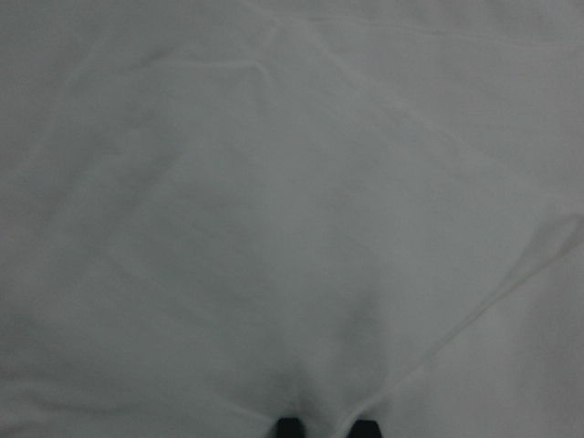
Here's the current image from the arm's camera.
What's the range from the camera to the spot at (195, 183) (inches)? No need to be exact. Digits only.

6

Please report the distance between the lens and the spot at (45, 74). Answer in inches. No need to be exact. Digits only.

6

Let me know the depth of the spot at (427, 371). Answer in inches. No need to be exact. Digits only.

6

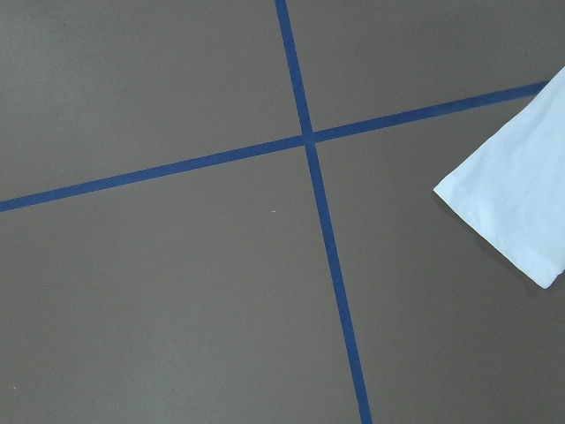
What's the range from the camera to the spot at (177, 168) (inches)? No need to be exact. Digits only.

16

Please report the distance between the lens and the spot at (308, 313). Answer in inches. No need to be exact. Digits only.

15

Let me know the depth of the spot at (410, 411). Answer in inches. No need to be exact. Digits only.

15

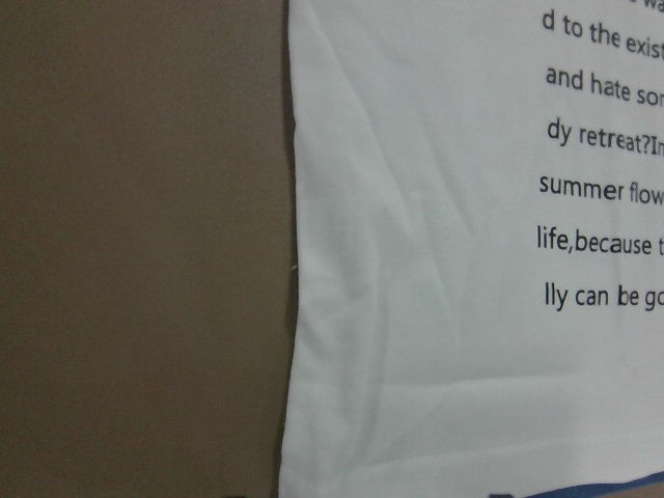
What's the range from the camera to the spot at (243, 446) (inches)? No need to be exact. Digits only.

6

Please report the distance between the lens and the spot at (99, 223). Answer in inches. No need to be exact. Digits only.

5

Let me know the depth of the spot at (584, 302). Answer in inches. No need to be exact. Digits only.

8

